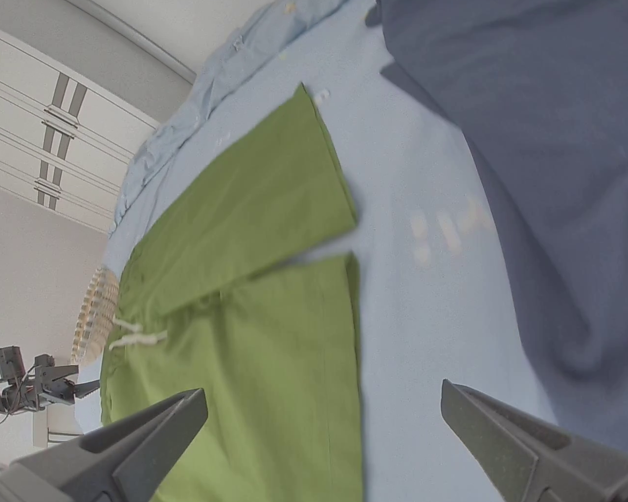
[request] How much distance separates the camera from point <293, 94>? Measure in inches.
[reply] 13.4 inches
[request] Now determine: point <250, 50> or point <361, 468>, which is farther from the camera?
[reply] Point <250, 50>
[request] How far away from the viewer does point <458, 314> sit? Measure in inches.
[reply] 4.7 inches
